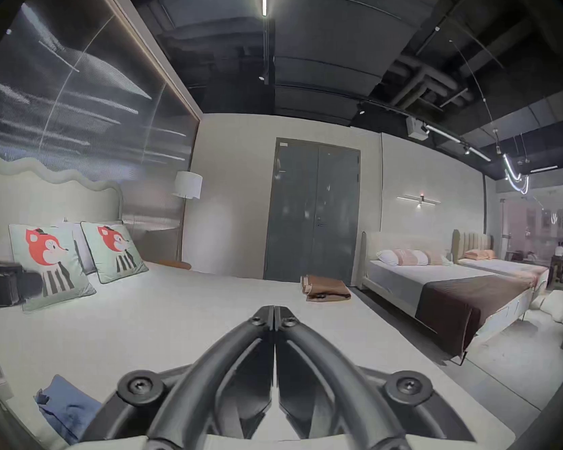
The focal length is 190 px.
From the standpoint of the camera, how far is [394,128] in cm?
304.5

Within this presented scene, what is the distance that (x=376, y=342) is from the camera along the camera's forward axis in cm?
59.1

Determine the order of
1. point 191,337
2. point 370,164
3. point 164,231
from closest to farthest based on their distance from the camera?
point 191,337
point 164,231
point 370,164

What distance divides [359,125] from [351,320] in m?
3.393

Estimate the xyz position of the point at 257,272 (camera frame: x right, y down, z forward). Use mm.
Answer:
(-369, 738, 2933)

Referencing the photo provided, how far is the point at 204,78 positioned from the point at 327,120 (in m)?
2.583

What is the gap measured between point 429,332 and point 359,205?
7.204 feet

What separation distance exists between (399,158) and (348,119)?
1.211 meters

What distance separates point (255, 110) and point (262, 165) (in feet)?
3.437

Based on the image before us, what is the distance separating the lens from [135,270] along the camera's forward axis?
985 millimetres

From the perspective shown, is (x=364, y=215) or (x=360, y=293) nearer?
(x=360, y=293)

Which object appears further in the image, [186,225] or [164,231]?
[186,225]

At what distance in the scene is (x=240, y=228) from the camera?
2.913 metres

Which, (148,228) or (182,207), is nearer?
(148,228)

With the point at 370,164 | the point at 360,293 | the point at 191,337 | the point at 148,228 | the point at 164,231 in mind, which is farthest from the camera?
the point at 370,164

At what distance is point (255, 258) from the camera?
293.1 cm

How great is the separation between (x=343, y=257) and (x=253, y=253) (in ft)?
4.731

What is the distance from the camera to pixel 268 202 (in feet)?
9.641

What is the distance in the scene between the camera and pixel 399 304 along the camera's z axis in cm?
176.0

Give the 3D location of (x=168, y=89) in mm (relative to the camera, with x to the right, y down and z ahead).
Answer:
(-1434, -1729, 1771)

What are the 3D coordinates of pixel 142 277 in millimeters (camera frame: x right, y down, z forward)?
(-874, 331, 981)

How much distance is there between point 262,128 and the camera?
115.75 inches

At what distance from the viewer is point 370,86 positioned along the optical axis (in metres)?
1.888
